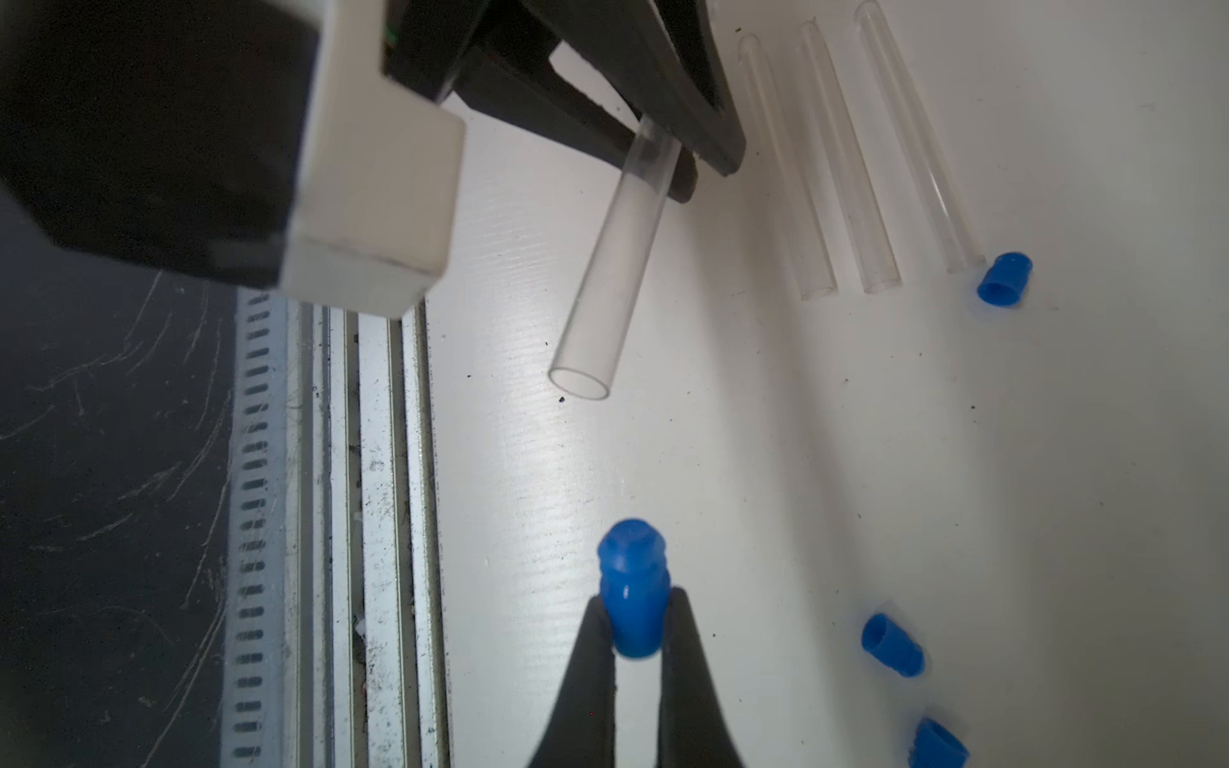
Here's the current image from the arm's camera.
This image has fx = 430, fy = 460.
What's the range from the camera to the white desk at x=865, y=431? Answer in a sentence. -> The camera is 203 millimetres from the white desk at x=865, y=431.
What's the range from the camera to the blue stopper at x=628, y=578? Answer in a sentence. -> The camera is 86 millimetres from the blue stopper at x=628, y=578.
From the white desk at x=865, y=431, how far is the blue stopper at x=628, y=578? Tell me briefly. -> Roughly 163 millimetres.
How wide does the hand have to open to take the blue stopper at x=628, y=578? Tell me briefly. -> Around 15 millimetres, I'd say.
